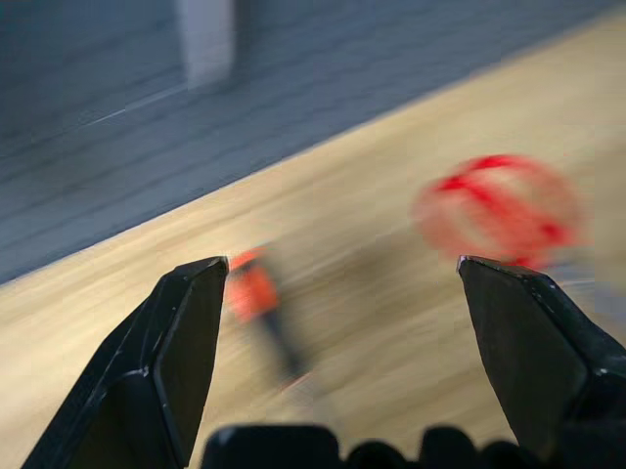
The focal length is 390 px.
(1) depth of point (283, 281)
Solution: Approximately 26.5 centimeters.
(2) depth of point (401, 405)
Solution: Approximately 22.0 centimeters.
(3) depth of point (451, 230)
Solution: Approximately 26.8 centimeters.
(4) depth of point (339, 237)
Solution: Approximately 27.6 centimeters.
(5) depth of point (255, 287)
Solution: Approximately 26.5 centimeters.
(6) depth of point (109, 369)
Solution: Approximately 6.1 centimeters.
